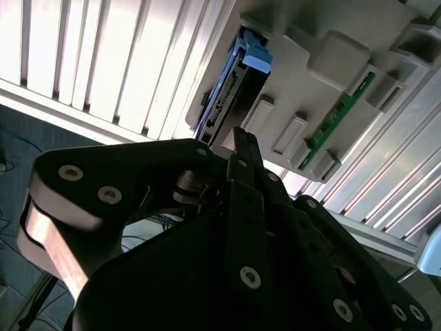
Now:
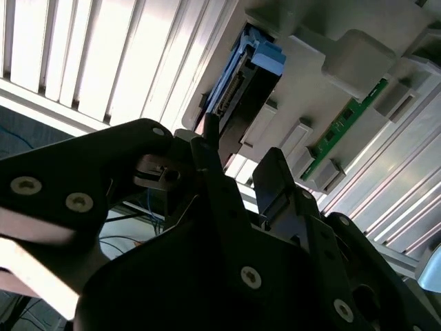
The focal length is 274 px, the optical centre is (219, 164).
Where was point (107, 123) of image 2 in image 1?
[116, 124]
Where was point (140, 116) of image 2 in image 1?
[147, 116]
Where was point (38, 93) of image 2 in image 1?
[52, 98]
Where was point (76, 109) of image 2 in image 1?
[88, 112]
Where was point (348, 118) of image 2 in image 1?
[340, 110]
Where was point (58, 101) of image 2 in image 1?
[70, 105]
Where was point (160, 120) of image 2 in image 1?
[165, 119]
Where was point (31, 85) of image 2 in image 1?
[45, 91]
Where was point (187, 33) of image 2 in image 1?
[188, 34]
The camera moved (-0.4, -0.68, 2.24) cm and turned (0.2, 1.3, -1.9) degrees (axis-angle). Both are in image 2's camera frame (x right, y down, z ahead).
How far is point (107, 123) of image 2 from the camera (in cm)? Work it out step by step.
Same point in image 1: (116, 124)
Lens distortion: small
Without the rotation = (116, 124) rotated by (-0.2, -1.3, 1.9) degrees = (110, 121)
Disparity in x = 110 − 107 = 3 px, too small to triangulate
Depth by eye ≈ 34.0 cm
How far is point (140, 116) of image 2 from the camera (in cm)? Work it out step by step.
Same point in image 1: (147, 116)
Lens distortion: small
Without the rotation = (147, 116) rotated by (-0.2, -1.3, 1.9) degrees = (142, 114)
Disparity in x = 142 − 140 = 2 px, too small to triangulate
Depth by eye ≈ 33.1 cm
